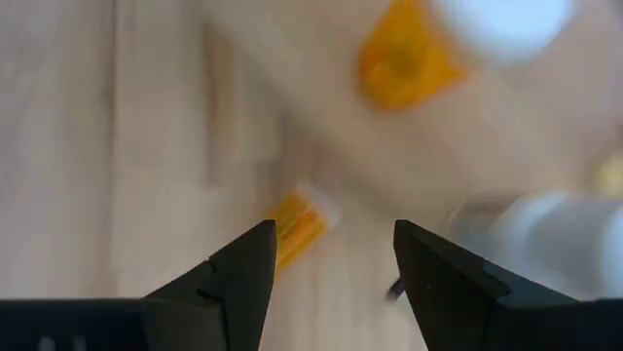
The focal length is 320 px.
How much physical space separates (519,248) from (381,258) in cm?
19.0

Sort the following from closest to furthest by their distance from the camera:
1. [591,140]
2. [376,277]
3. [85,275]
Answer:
[591,140] → [85,275] → [376,277]

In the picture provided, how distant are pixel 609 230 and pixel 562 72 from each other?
0.401 ft

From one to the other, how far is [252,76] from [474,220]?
222 millimetres

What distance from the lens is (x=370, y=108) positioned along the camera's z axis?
0.479 feet

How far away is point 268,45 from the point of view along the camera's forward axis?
0.456 ft

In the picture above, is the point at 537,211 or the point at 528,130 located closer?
the point at 537,211

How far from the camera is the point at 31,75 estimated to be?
0.249 m

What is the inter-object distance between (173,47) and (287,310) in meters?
0.249

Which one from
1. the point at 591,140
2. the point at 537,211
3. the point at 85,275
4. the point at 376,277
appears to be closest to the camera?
the point at 537,211

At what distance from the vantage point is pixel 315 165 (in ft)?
0.954

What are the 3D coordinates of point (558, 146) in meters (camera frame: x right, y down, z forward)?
(0.134, -0.015, 0.168)

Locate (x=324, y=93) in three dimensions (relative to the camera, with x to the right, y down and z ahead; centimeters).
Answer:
(0.7, -3.7, 14.2)

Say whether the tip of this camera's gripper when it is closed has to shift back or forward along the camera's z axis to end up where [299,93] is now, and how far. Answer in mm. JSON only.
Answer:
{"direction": "forward", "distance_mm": 31}

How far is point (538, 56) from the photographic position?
0.170 m

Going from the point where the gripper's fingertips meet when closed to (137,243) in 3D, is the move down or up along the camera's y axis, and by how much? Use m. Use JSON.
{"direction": "down", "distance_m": 0.036}

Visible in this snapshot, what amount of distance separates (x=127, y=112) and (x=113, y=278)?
0.134 m

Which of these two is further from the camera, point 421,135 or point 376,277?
point 376,277

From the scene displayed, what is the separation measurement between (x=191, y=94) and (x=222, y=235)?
125 millimetres

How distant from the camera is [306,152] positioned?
29.0 centimetres

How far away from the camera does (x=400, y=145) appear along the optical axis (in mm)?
148

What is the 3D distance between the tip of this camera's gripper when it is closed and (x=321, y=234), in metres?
0.179

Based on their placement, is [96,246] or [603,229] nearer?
[603,229]

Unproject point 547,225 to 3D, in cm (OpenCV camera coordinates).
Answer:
(8.0, 1.7, 10.5)

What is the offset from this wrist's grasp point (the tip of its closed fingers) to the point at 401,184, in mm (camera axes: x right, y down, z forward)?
(32, -14, 37)

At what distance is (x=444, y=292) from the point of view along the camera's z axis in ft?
0.244

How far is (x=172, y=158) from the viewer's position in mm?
266
